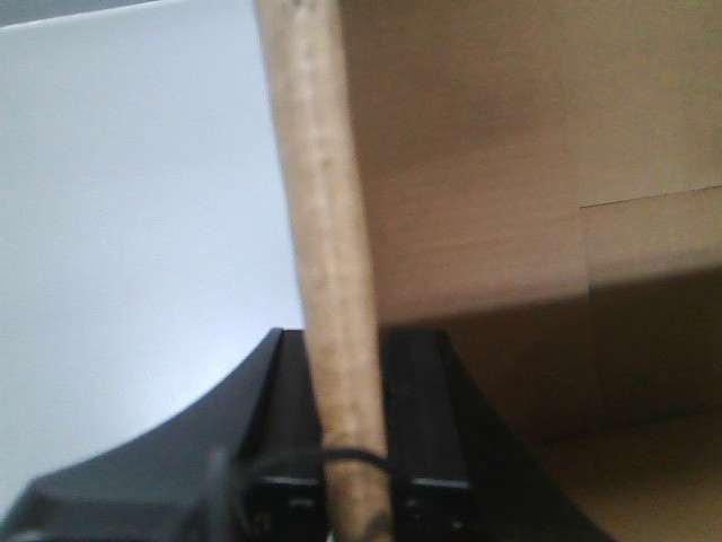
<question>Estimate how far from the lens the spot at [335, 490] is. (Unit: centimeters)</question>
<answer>About 7.9 cm from the camera.</answer>
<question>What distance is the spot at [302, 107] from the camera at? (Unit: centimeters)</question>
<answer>I'd estimate 7.3 cm.</answer>
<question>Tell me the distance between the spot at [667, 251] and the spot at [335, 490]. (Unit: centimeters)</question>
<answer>~31.6 cm</answer>
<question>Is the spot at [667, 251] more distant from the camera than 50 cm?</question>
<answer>No</answer>
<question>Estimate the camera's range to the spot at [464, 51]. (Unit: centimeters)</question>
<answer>Close to 30.4 cm.</answer>
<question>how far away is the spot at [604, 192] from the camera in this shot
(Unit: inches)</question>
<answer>About 12.8 in from the camera.</answer>
